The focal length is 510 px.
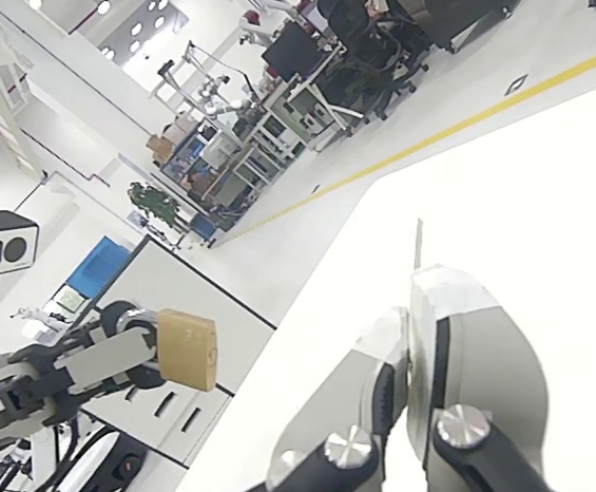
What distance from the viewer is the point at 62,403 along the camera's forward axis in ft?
1.019

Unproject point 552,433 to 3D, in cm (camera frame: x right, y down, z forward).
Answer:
(12.4, 9.1, 22.4)

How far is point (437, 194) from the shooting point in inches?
22.32

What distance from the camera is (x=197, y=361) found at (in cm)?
29.2

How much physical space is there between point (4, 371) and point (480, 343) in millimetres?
312

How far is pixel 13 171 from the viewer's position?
21.676 ft

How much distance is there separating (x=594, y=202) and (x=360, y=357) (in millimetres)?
290

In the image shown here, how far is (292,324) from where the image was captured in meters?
0.669

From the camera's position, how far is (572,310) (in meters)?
0.270

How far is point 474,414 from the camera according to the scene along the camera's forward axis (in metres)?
0.083

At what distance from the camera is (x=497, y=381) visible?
0.089 meters

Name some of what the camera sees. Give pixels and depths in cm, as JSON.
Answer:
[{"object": "padlock", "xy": [187, 349], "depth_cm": 29.4}]

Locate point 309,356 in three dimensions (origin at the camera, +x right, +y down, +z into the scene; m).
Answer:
(0.012, 0.122, 0.554)

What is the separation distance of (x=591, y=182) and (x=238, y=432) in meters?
0.446

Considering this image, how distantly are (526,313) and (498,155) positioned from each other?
0.800 feet
